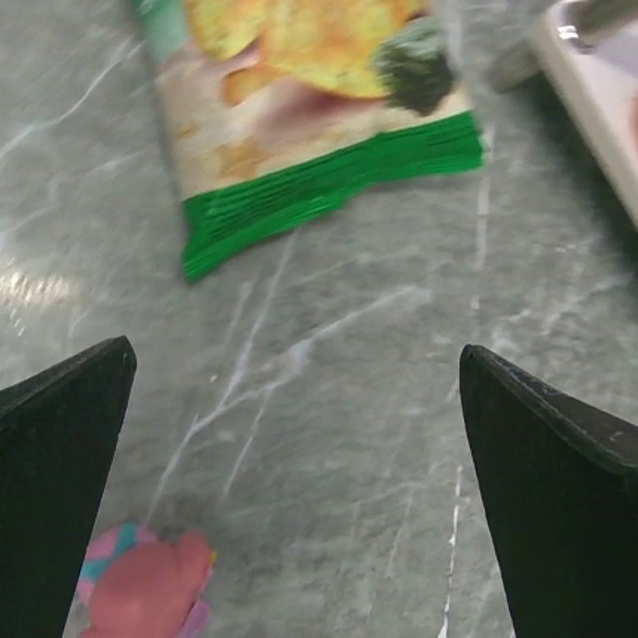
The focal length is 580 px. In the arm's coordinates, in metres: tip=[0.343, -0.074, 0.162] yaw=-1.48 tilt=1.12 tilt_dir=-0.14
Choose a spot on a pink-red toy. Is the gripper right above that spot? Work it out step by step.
Pink-red toy: pixel (142, 585)
Going straight down, the gripper lands at: (170, 371)
Offset right in the image ≈ -0.015 m
Offset up in the image ≈ -0.083 m
Image right, in the arm's axes = (cos(yaw), sin(yaw)) = (cos(-1.48), sin(-1.48)) = (0.091, -0.996)
Image up, in the arm's axes = (-sin(yaw), cos(yaw)) = (0.996, 0.091)
Move = offset right * image right + offset up * image up = -0.015 * (0.091, -0.996) + (-0.083) * (0.996, 0.091) = (-0.084, 0.007) m
New position = tip + move = (0.343, -0.074) + (-0.084, 0.007) = (0.259, -0.067) m
Distance to move = sqrt((-0.084)^2 + 0.007^2) = 0.084 m
Lined up (within 0.02 m)? 0.084 >= 0.02, so no
